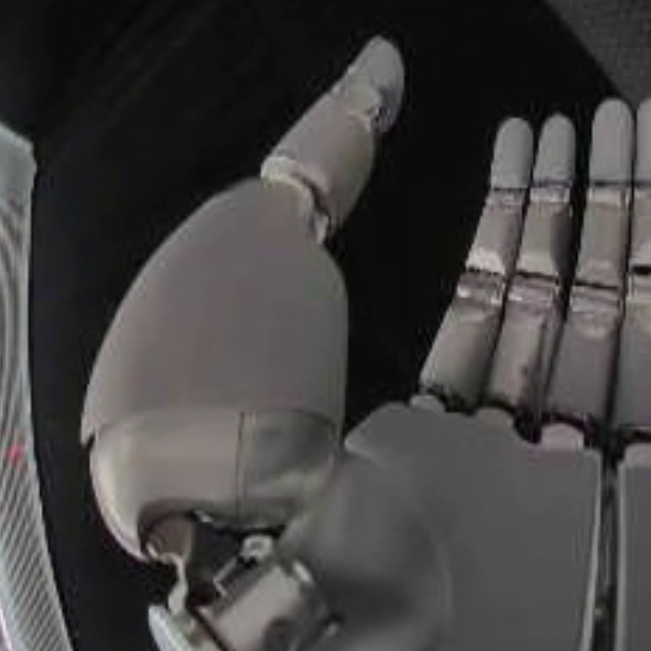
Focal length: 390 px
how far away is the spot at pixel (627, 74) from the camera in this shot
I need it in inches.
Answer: 9.2 in
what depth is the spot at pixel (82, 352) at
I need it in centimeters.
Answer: 90.7 cm
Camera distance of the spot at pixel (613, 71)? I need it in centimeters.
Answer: 25.2 cm
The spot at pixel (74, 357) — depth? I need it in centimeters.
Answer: 93.4 cm
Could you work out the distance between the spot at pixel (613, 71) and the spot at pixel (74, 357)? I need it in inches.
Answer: 46.8 in
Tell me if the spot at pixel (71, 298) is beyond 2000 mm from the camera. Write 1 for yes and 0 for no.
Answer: 0
